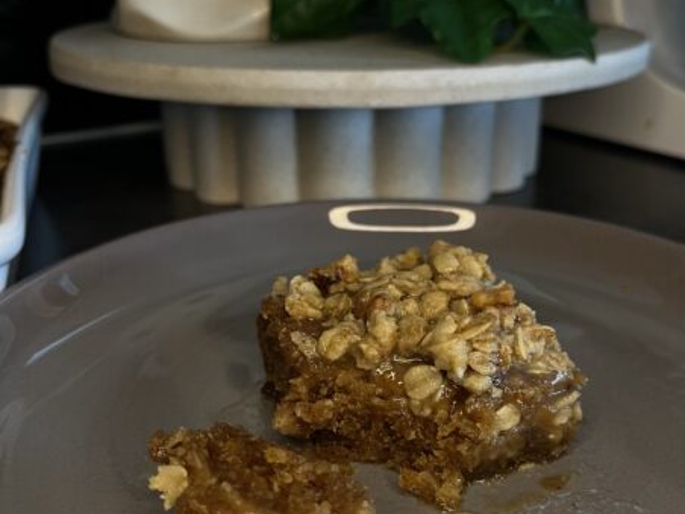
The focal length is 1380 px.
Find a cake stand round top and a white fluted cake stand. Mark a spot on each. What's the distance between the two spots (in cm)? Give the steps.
Cake stand round top: at (328, 68), depth ≈ 66.5 cm
White fluted cake stand: at (341, 109), depth ≈ 70.2 cm
Gap across the image ≈ 1.6 cm
Depth gap = 70.2 - 66.5 = 3.7 cm
Straight-line distance = √(gap across the image² + depth gap²) = √(1.6² + 3.7²) = 4.0 cm
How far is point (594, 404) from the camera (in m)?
0.547
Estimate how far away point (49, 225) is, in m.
0.740
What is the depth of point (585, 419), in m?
0.540
